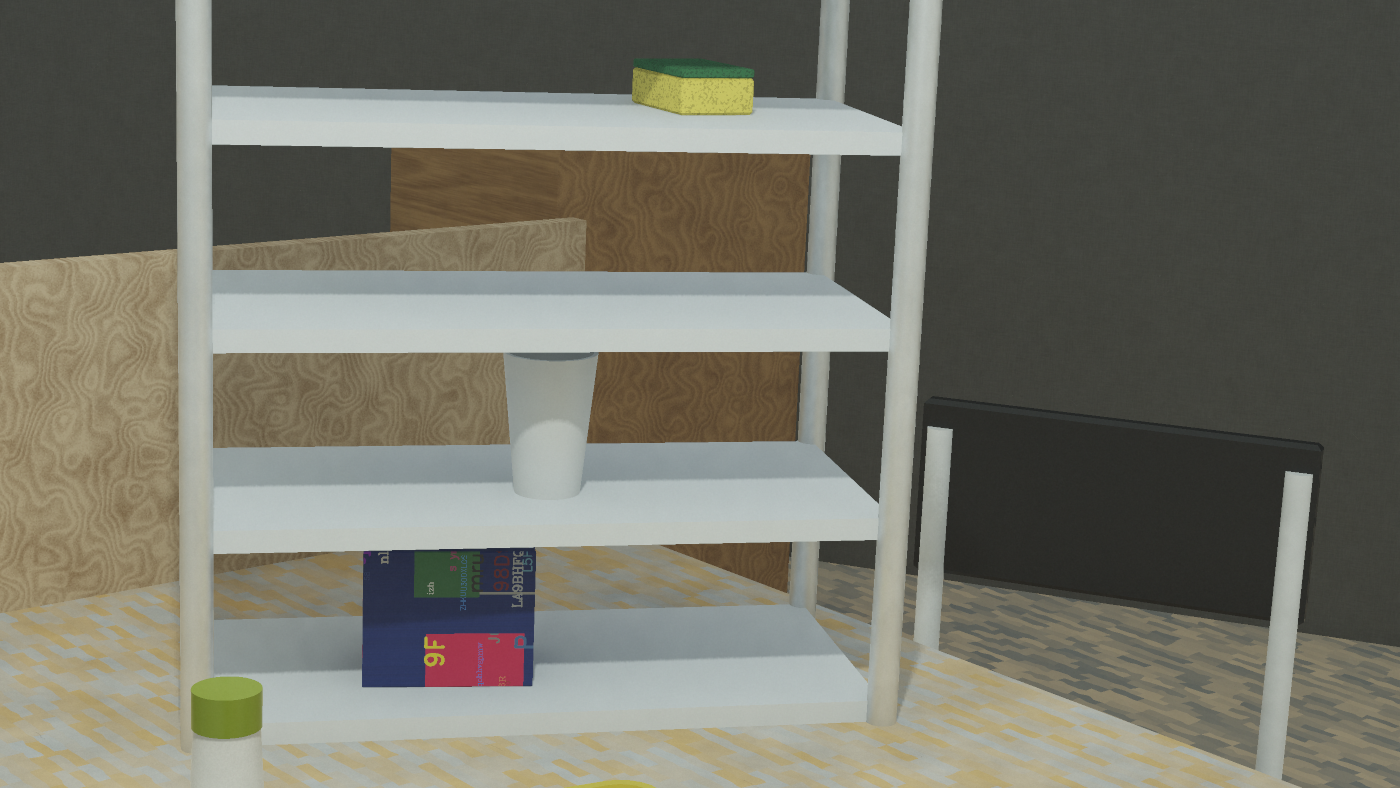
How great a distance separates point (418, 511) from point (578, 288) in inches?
8.37

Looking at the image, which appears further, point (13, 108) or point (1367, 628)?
point (13, 108)

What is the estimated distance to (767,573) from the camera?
3.974m

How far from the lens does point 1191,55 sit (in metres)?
4.385

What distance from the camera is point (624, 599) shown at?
1.882 meters

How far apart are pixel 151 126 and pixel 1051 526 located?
3.266 metres

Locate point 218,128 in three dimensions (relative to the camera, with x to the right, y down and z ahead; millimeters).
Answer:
(-300, -165, 1446)

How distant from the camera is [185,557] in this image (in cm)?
149.4

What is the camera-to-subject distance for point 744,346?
1551mm

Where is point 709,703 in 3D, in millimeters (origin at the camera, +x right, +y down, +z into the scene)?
(7, 215, 1611)

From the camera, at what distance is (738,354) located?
382.9 cm

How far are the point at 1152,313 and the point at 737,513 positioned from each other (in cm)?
304.0

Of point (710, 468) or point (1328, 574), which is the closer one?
point (710, 468)

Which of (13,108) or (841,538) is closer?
(841,538)

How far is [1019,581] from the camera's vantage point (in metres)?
2.515

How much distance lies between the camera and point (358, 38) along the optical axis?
500.3 cm

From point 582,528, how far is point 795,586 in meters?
0.318
